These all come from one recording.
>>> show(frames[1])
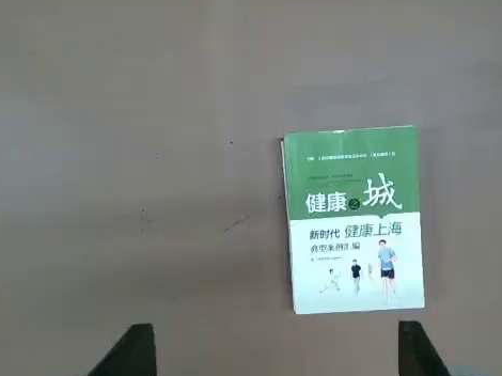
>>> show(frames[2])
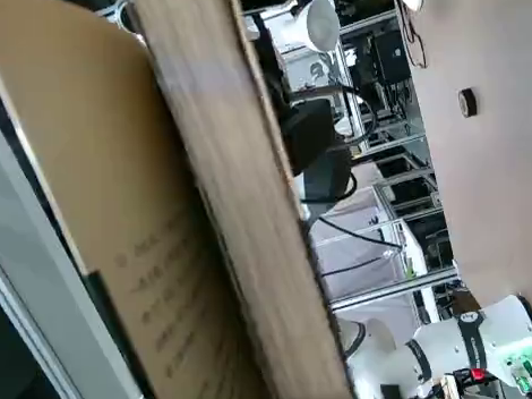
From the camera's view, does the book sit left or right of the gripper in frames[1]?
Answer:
Right
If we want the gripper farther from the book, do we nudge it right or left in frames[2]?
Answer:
Right
